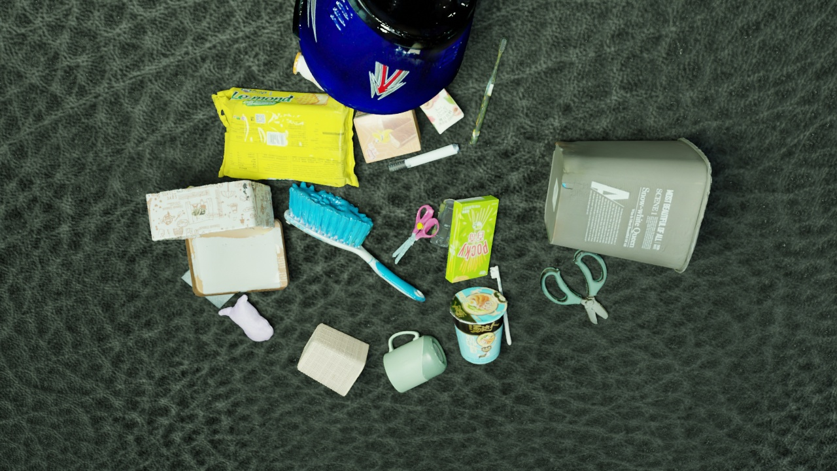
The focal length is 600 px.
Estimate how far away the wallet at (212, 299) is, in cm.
116.0
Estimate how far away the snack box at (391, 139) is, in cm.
100.4
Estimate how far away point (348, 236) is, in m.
1.076
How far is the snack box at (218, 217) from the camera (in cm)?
110.4
